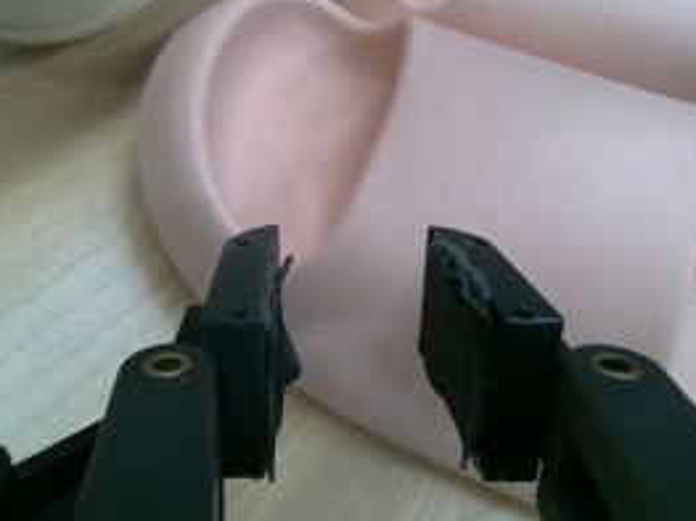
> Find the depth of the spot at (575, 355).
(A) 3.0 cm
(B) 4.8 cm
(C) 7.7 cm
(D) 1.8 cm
(C)
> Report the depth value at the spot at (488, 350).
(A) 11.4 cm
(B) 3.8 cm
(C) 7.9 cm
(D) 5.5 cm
(C)
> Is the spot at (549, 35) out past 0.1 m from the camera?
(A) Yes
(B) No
(A)
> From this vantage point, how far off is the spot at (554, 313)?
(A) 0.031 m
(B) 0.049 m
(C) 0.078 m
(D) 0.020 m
(C)
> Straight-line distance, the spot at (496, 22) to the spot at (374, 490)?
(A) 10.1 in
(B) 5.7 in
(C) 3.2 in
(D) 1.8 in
(B)
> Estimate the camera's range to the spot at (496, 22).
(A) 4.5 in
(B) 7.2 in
(B)
